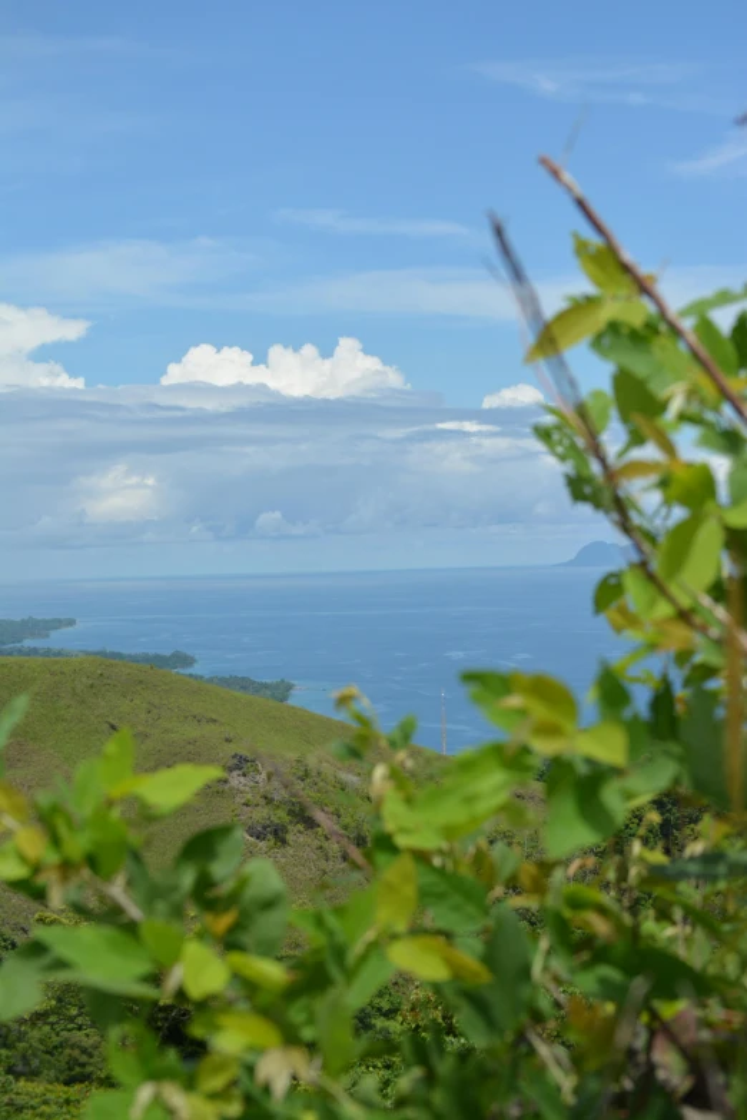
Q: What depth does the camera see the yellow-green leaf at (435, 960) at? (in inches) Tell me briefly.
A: Looks like 29.3 inches.
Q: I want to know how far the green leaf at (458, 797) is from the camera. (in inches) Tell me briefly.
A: Estimated at 29.3 inches.
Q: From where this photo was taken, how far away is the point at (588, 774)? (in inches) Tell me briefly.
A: 29.3 inches, roughly.
